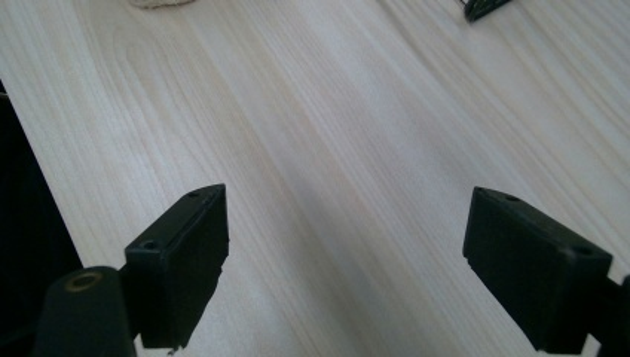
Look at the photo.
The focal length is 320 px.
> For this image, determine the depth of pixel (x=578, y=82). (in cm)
Approximately 17.0 cm.
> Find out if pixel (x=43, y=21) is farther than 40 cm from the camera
No.
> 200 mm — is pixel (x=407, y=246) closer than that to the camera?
Yes.
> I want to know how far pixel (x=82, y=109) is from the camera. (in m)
Approximately 0.176 m.
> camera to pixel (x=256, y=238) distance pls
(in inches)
Approximately 6.2 in.
